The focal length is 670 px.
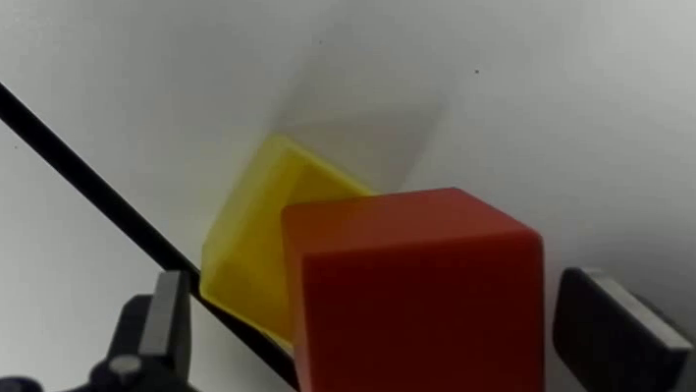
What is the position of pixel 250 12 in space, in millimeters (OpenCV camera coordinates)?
(-33, -61, 223)

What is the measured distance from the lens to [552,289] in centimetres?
26.0

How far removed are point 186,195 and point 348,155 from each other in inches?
2.31

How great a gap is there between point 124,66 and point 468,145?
0.400 ft

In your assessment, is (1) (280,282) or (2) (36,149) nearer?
(1) (280,282)

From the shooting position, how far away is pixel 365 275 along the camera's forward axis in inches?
5.50

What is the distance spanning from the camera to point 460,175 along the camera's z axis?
0.246 meters

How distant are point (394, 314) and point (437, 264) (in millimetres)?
14

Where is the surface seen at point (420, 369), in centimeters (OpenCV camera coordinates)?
(1.5, 3.7, 14.5)

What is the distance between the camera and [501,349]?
14.6 cm

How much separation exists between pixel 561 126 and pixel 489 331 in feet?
0.408

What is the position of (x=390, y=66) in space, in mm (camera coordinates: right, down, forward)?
(13, -44, 235)

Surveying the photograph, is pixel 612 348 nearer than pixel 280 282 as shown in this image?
Yes

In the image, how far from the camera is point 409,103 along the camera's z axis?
0.238 meters

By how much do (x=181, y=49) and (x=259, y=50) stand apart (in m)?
0.026

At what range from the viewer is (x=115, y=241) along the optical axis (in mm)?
230

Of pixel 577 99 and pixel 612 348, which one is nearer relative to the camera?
pixel 612 348

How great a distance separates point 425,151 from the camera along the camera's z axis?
242 millimetres

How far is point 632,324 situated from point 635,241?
129 millimetres

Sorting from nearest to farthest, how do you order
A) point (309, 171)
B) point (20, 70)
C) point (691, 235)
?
1. point (309, 171)
2. point (20, 70)
3. point (691, 235)

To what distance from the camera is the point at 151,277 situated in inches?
9.26

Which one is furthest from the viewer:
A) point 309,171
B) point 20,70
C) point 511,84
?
point 511,84

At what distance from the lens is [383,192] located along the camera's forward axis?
0.243 m
